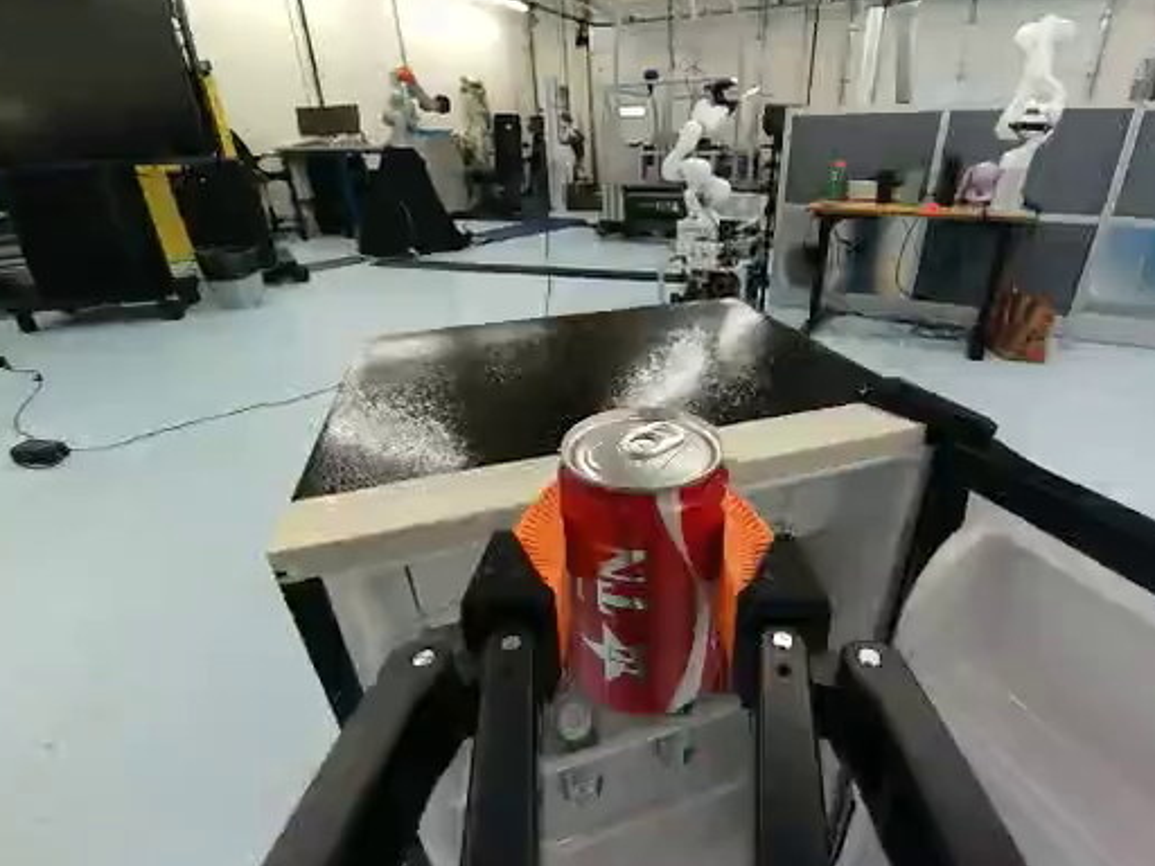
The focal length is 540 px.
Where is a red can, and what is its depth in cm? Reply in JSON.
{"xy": [626, 447], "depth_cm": 16.8}
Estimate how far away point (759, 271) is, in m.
3.13
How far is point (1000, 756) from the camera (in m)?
0.35
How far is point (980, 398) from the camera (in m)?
2.35
